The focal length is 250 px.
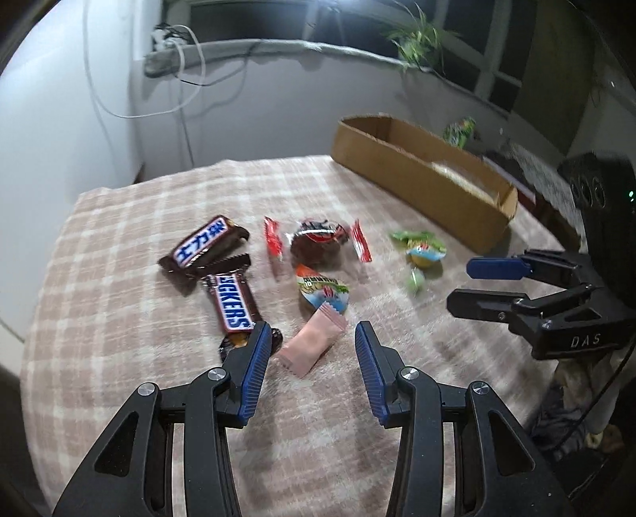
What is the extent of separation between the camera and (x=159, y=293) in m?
0.161

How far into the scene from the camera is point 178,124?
1.695ft

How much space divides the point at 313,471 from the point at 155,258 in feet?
0.658

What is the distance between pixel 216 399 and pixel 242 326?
0.075 metres

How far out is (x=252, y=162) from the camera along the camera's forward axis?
0.306m

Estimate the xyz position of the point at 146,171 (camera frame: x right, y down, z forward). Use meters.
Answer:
(-0.503, -0.280, 0.571)

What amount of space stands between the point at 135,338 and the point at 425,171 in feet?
1.015

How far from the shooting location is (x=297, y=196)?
26.3cm

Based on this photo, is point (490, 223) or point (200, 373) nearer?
point (200, 373)

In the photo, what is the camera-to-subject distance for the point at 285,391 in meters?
0.131

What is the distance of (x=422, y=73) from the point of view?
58.9 centimetres

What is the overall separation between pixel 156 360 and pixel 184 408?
9.2 centimetres

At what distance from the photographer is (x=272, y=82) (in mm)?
524

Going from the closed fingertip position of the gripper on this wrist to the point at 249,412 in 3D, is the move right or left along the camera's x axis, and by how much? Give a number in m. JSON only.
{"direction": "left", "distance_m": 0.021}

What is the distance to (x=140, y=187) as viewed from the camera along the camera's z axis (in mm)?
243

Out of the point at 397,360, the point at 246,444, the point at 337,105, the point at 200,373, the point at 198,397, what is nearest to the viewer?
the point at 198,397

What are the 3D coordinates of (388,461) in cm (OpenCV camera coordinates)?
(4.4, 11.6, 10.5)

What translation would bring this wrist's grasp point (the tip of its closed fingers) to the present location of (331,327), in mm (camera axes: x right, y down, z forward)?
(12, 5, 22)

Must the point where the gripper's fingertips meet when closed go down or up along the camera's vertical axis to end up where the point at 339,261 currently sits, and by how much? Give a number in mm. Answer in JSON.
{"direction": "up", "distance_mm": 38}

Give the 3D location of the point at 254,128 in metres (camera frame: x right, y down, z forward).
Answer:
(-0.169, -0.393, 0.613)

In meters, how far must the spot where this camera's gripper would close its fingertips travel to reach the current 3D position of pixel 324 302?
0.031

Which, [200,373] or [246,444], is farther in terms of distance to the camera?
[200,373]

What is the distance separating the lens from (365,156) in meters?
0.286

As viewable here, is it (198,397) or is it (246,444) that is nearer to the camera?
(198,397)

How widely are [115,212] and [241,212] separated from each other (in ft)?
0.529

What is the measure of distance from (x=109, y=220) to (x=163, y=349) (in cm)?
18.4

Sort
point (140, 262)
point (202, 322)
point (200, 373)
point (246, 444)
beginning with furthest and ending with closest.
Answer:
point (140, 262), point (202, 322), point (200, 373), point (246, 444)
